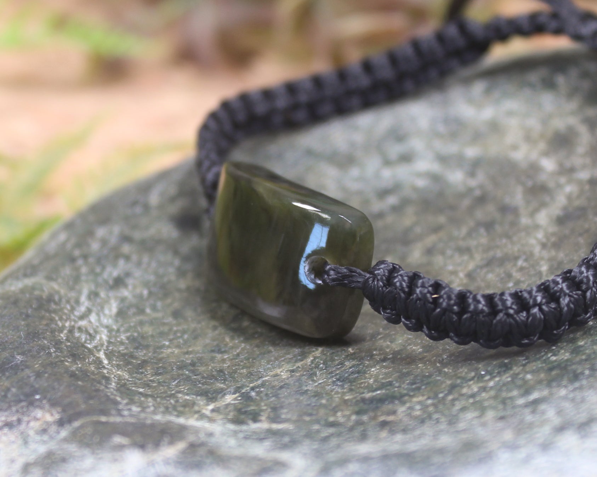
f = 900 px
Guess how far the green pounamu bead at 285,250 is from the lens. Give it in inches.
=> About 3.4 in
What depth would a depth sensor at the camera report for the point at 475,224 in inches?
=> About 3.9 in
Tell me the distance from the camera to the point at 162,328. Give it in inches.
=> About 3.5 in
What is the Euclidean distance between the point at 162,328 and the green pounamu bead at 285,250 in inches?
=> About 0.6 in
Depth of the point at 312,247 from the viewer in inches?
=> About 3.3 in
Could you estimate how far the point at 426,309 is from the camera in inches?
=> About 3.1 in
